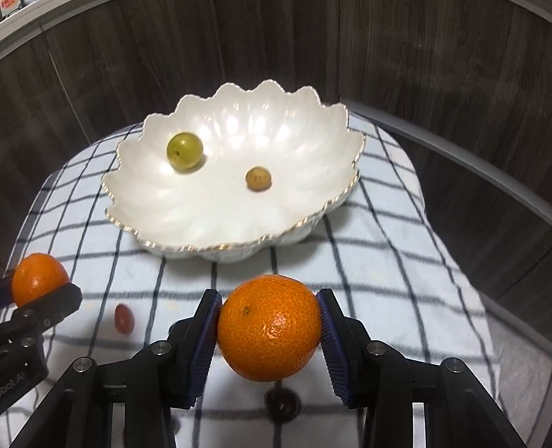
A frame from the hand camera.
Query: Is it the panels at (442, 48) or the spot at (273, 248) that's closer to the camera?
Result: The spot at (273, 248)
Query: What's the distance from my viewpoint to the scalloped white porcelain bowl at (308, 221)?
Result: 19.5cm
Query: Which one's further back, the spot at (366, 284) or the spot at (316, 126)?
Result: The spot at (316, 126)
